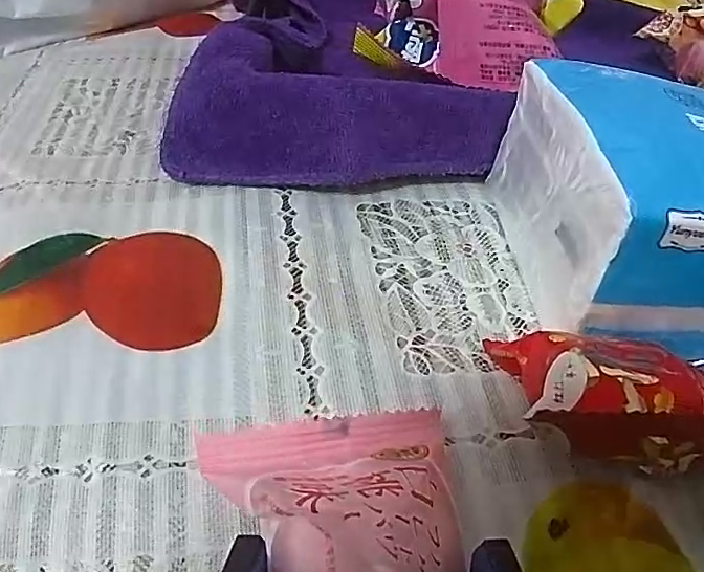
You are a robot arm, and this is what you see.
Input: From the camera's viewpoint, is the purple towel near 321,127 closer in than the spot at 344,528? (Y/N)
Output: N
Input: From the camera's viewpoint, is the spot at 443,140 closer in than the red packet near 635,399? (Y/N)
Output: N
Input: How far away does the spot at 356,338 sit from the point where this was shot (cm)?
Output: roughly 17 centimeters
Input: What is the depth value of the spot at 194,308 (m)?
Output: roughly 0.18 meters
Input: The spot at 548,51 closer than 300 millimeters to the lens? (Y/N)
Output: Y
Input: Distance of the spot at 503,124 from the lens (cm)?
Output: roughly 22 centimeters
